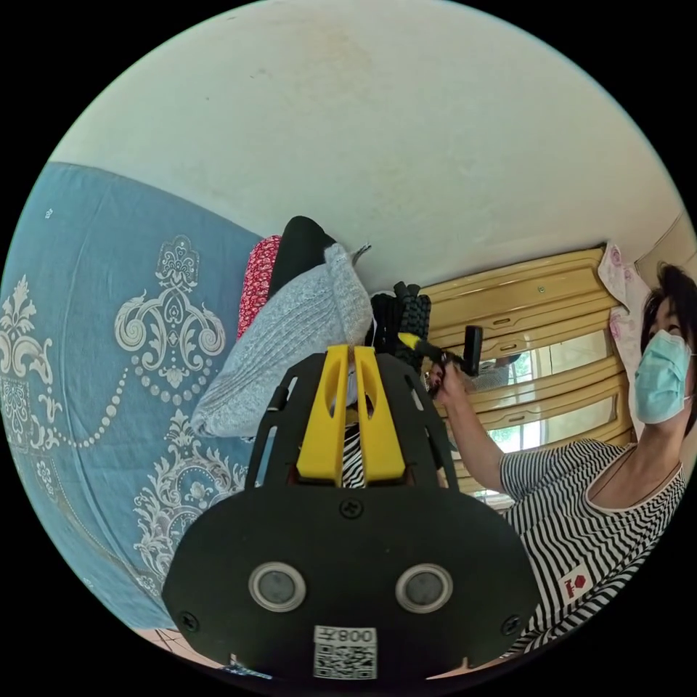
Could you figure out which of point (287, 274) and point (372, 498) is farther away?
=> point (287, 274)
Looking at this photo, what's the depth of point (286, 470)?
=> ~6.1 cm
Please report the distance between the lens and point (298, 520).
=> ~4.3 cm
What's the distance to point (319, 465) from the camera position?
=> ~6.4 cm
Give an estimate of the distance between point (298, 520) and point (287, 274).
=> ~56.4 cm
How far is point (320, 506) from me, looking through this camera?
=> ~4.7 cm
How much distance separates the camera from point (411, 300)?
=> ~65.9 cm
